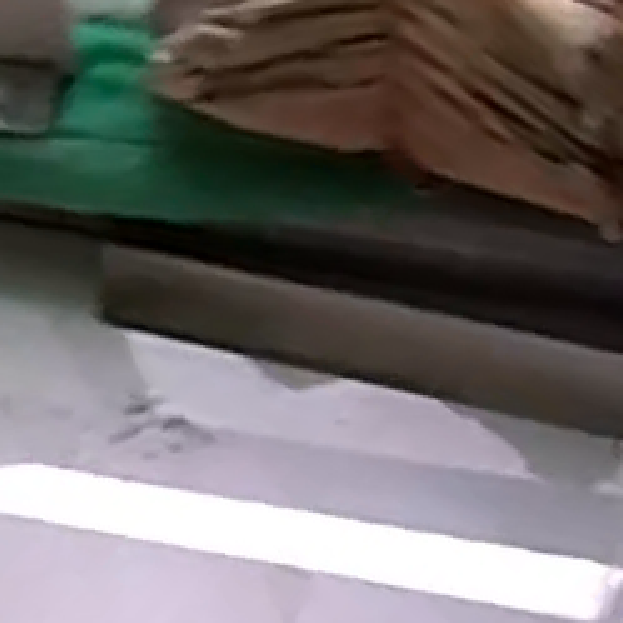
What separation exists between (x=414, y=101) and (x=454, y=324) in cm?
28.9

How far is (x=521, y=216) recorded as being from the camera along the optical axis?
5.077ft

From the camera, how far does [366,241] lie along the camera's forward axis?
1603 millimetres

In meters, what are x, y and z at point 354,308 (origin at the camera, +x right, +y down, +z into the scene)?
(0.043, -0.002, 1.639)

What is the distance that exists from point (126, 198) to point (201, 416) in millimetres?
1066

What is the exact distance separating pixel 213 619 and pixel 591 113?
0.604 metres

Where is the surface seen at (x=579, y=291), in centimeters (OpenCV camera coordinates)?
(26.5, -2.0, 159.1)

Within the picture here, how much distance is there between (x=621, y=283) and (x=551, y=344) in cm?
9.9

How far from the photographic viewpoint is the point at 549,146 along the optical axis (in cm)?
135.2

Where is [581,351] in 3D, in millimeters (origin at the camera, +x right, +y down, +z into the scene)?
(271, 40, 1615)

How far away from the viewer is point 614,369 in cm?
161.7

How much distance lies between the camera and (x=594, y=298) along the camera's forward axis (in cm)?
159.1

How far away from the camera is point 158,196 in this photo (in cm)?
160.0

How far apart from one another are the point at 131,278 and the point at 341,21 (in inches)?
15.62

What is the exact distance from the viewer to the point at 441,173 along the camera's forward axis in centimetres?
151.3

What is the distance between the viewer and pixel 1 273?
5.706 ft

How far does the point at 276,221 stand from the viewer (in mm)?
1598
